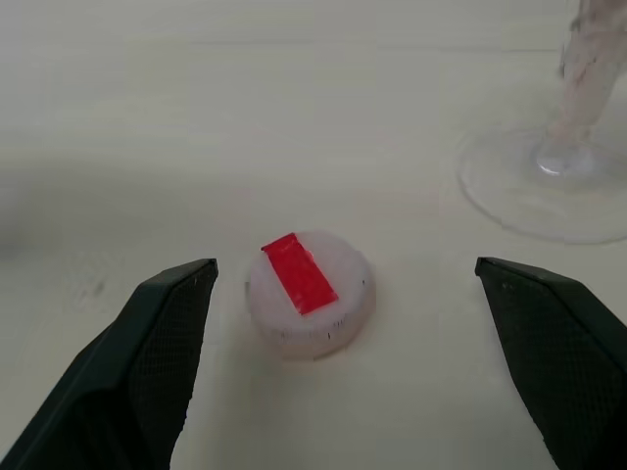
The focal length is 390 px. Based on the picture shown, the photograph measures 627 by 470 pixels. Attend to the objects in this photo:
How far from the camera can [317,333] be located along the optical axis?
102mm

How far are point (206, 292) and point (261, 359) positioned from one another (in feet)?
0.092

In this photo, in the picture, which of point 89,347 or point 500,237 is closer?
point 89,347

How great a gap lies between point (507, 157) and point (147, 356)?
15.9 cm

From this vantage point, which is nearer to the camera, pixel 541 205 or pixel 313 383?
pixel 313 383

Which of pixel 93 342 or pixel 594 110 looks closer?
pixel 93 342

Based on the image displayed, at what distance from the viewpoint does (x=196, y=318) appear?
3.32 inches

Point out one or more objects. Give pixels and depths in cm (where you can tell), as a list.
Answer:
- cap (312, 292): 10.8 cm
- wine glass (568, 167)

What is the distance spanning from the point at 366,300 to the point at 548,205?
8.6 cm

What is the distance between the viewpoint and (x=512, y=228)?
0.139 metres

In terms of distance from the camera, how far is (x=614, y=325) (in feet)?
0.206

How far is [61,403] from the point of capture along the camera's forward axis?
0.183ft

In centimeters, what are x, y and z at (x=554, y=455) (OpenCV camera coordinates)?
(4.5, 4.1, 7.0)

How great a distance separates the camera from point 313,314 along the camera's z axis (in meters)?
0.104

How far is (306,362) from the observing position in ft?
0.348

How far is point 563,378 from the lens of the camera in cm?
6.8

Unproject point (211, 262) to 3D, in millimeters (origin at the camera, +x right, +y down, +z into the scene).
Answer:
(-24, 7, 96)

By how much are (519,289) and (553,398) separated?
22mm
